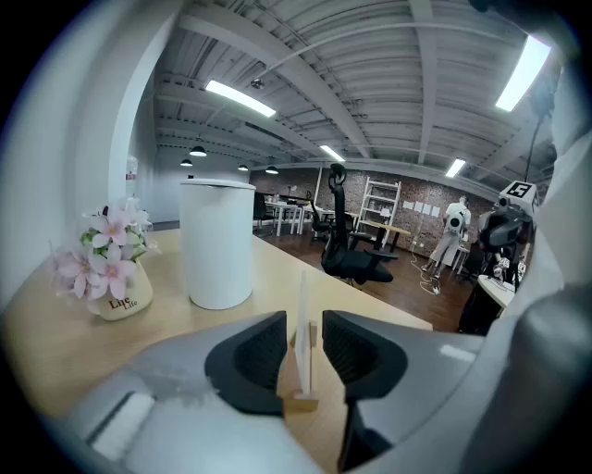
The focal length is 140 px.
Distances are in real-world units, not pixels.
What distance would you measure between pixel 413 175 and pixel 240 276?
4887 millimetres

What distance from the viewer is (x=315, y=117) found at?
8.204 feet

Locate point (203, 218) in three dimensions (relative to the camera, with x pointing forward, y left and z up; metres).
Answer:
(0.168, 0.131, 0.029)

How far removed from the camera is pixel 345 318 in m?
0.082

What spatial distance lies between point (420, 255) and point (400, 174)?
8.073 ft

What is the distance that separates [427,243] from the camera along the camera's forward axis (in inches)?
126.25

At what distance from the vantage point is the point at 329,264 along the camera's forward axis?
1.050 metres

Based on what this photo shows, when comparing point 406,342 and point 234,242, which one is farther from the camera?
point 234,242

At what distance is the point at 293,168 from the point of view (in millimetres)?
4974

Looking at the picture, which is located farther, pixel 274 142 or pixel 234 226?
pixel 274 142

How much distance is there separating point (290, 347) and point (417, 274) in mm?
3204

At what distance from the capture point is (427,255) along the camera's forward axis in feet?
10.628

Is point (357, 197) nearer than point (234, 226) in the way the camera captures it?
No

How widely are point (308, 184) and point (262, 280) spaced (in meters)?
4.923

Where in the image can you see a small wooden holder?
[301,402]

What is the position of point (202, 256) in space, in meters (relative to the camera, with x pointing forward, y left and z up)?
(0.184, 0.146, -0.026)

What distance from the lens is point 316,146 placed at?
3.934 m

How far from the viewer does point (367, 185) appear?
3766 millimetres

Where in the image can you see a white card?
(302, 324)
